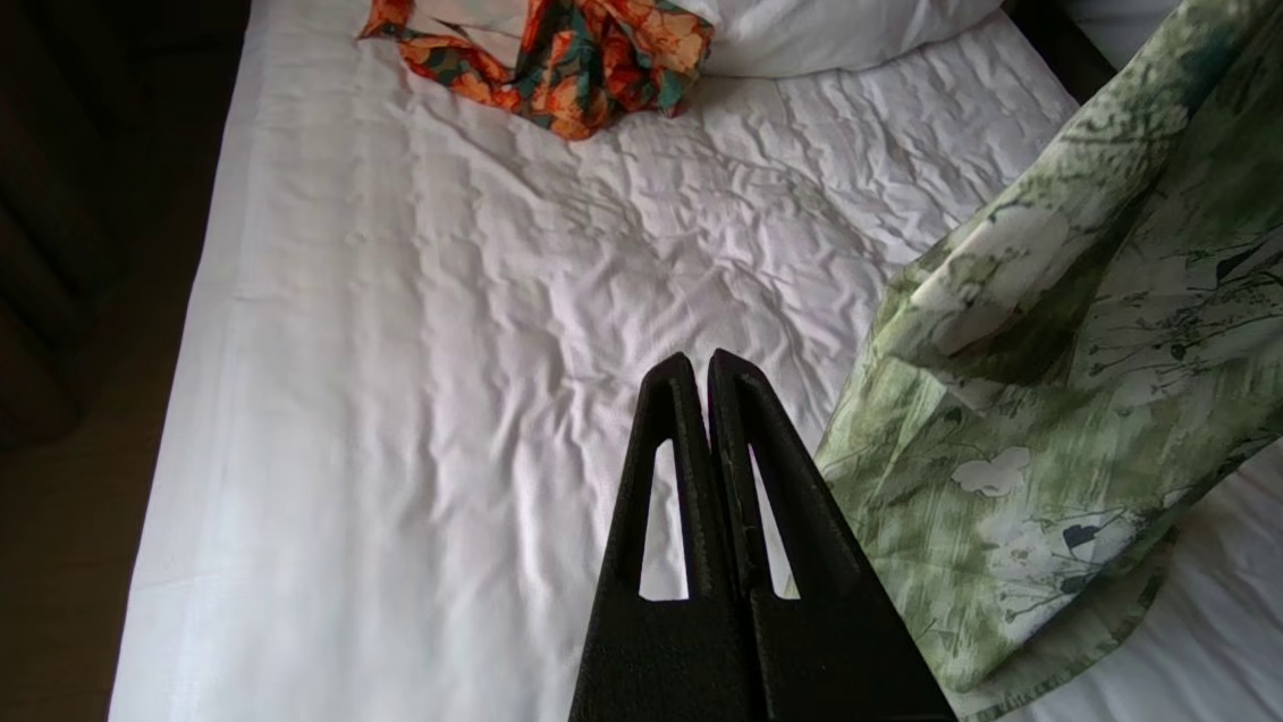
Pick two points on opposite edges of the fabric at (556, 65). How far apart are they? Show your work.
Physical size ≈ 36.9 cm
Edge pixels: (407, 65), (700, 65)
Size in pixels = 700 - 407 = 293 px
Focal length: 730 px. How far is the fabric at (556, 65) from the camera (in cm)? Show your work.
Depth = focal length · physical size / size in pixels = 730 · 36.9 / 293 = 91.9 cm
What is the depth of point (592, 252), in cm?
79.8
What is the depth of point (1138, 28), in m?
1.572
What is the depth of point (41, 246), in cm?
126.6
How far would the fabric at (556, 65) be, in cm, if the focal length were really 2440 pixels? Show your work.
Depth = focal length · physical size / size in pixels = 2440 · 36.9 / 293 = 307.3 cm
